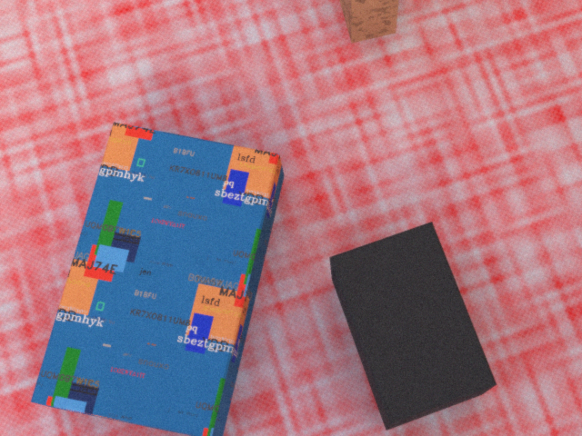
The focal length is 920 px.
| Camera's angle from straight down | 17° |
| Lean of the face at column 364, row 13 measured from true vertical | 0° |
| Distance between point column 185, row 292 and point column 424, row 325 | 86 millimeters |
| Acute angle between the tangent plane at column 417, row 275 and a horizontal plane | 0° |
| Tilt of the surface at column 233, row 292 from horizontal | 0° |
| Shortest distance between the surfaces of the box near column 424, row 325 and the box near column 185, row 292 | 27 millimeters |
